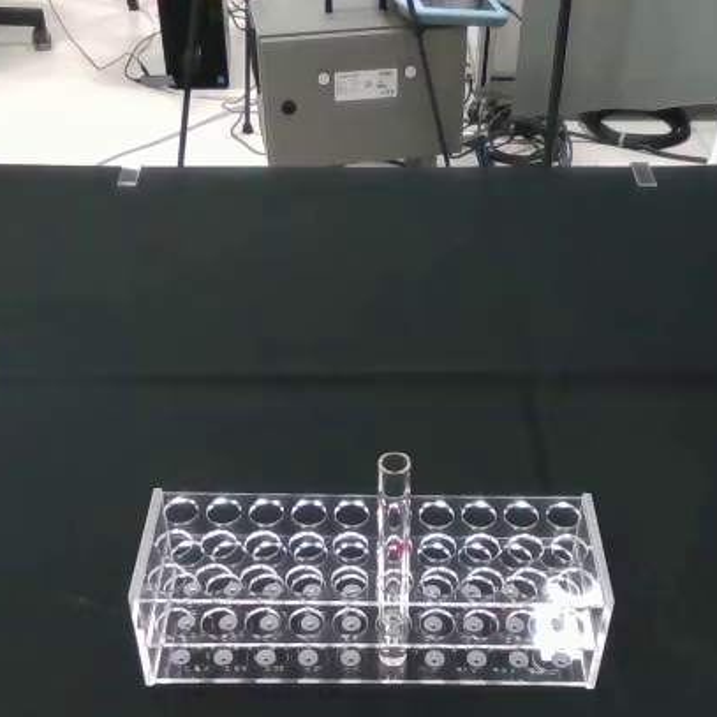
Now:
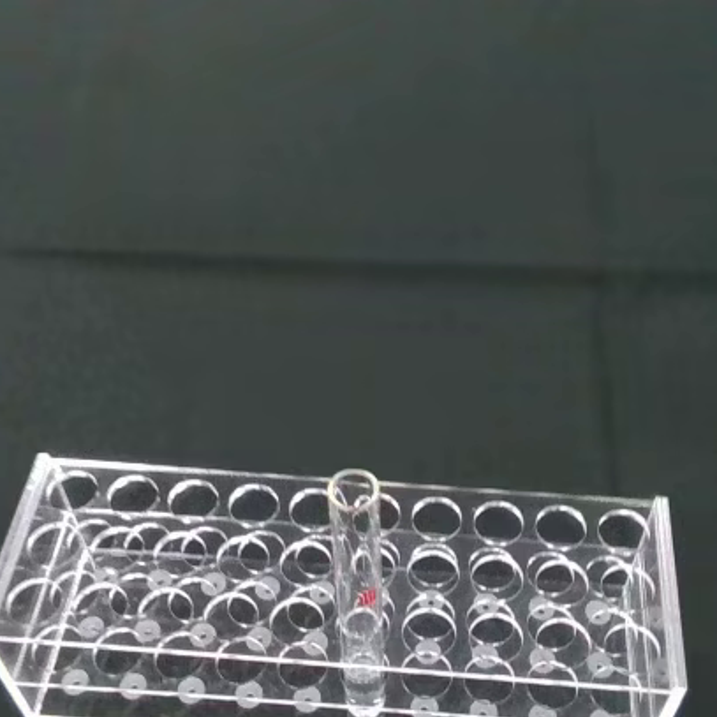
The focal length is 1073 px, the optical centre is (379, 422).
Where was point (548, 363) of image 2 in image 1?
[497, 434]
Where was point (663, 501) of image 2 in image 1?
[588, 495]
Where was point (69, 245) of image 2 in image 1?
[129, 371]
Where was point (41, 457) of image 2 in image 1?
[156, 491]
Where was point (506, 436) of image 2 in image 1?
[472, 482]
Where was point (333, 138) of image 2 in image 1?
[320, 291]
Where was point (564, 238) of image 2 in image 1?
[499, 352]
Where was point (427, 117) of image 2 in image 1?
[388, 275]
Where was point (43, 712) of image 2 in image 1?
[159, 675]
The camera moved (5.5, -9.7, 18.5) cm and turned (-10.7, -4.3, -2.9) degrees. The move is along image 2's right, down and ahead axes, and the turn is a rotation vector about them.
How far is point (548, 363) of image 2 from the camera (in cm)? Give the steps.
Same point in image 1: (497, 434)
Lens distortion: small
Without the rotation = (497, 434) rotated by (10.7, 4.3, 2.9) degrees = (586, 239)
Shift in y = 239 − 363 = -124 px
Pixels from centre = 239 − 422 = -183 px
Depth = (focal length × move down − pixels from centre × move ahead) ÷ shift = (1073 × (-9.7) − (-183) × 18.5) ÷ (-124) = (-10408.1 − (-3385.5)) ÷ (-124) = -7022.6 ÷ (-124) = 56.6 cm
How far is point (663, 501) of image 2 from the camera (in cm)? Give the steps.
Same point in image 1: (588, 495)
Lens distortion: small
Without the rotation = (588, 495) rotated by (10.7, 4.3, 2.9) degrees = (675, 306)
Shift in y = 306 − 501 = -195 px
Pixels from centre = 306 − 422 = -116 px
Depth = (focal length × move down − pixels from centre × move ahead) ÷ shift = (1073 × (-9.7) − (-116) × 18.5) ÷ (-195) = (-10408.1 − (-2146)) ÷ (-195) = -8262.1 ÷ (-195) = 42.4 cm
